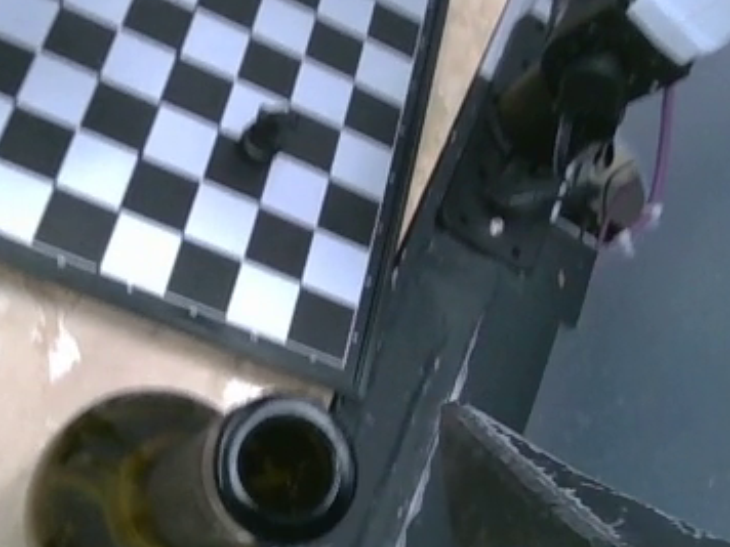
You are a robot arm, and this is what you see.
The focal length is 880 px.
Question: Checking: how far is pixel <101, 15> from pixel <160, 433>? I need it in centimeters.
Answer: 33.1 cm.

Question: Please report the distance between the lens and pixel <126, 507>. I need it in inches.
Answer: 8.7 in.

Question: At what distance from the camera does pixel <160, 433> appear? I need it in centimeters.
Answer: 23.3 cm.

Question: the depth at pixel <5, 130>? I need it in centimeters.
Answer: 43.8 cm.

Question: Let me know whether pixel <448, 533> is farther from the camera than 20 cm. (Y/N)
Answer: Y.

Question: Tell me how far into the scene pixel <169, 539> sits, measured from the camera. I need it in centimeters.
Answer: 20.8 cm.

